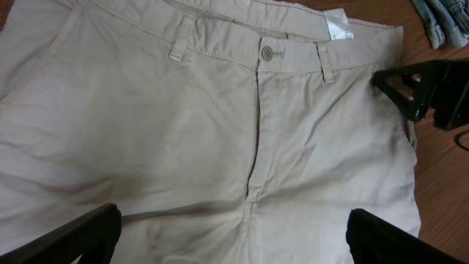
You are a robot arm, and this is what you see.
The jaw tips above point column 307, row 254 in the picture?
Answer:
Yes.
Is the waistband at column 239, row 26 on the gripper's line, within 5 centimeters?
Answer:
No.
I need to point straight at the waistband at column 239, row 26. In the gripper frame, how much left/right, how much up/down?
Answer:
Right 0.6 centimeters / up 6.2 centimeters.
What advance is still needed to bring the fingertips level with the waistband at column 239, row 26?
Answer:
About 23.7 centimeters.
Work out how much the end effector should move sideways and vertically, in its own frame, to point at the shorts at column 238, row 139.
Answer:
Right 0.4 centimeters / down 5.9 centimeters.
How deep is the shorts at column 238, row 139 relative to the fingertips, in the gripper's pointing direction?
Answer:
About 17.8 centimeters.
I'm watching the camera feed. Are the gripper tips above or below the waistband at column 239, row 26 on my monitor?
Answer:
Below.
